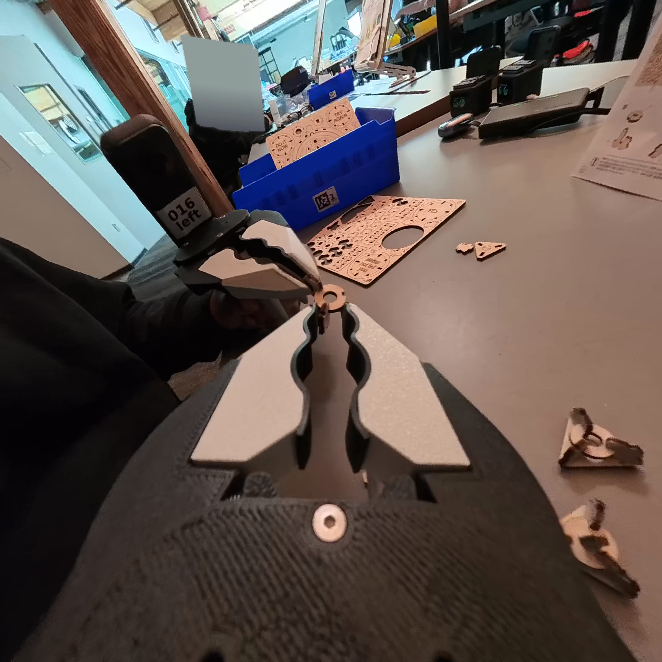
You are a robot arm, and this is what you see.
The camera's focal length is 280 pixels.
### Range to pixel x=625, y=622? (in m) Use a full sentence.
The distance between the lens and pixel x=625, y=622 is 0.11 m.

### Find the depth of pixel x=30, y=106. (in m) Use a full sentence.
Measured from the camera, pixel x=30, y=106 is 3.05 m away.

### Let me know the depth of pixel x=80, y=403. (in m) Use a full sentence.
Judging by eye, pixel x=80, y=403 is 0.24 m from the camera.

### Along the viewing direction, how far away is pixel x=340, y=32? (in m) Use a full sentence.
The camera is separated from pixel x=340, y=32 by 4.29 m.

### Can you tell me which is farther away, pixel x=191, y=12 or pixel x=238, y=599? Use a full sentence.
Of pixel x=191, y=12 and pixel x=238, y=599, the one with the larger depth is pixel x=191, y=12.

